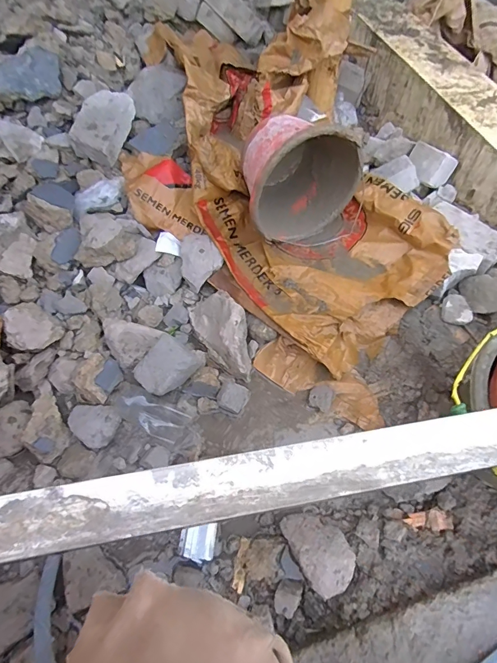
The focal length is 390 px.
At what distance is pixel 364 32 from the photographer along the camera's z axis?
3.792ft

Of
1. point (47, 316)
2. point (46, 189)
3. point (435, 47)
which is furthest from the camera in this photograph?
point (435, 47)

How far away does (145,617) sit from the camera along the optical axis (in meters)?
0.207

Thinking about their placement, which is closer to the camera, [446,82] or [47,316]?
[47,316]

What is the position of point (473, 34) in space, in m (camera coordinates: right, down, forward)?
(0.757, -0.998, 1.297)

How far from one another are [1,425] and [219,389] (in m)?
0.374

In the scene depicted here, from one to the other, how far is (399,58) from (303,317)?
0.821m

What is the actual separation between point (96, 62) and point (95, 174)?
1.224ft

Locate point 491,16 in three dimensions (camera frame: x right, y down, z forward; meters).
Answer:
(0.805, -1.043, 1.278)

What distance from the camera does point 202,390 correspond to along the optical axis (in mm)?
717

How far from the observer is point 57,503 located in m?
0.321

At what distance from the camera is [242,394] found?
711 millimetres

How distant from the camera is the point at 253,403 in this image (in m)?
0.720

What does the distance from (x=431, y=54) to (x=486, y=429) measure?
111.5 cm

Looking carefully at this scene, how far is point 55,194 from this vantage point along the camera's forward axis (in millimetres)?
894

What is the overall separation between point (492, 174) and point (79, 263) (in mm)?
923

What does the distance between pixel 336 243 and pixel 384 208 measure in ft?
0.400

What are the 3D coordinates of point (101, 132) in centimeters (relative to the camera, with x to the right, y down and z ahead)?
(-33.4, -45.3, 87.8)

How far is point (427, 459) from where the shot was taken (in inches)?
13.77

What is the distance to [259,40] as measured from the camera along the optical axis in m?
1.163

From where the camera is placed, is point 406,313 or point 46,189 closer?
point 406,313

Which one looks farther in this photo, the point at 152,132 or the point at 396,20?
the point at 396,20

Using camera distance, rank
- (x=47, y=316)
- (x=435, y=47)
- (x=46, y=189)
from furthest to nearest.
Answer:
1. (x=435, y=47)
2. (x=46, y=189)
3. (x=47, y=316)
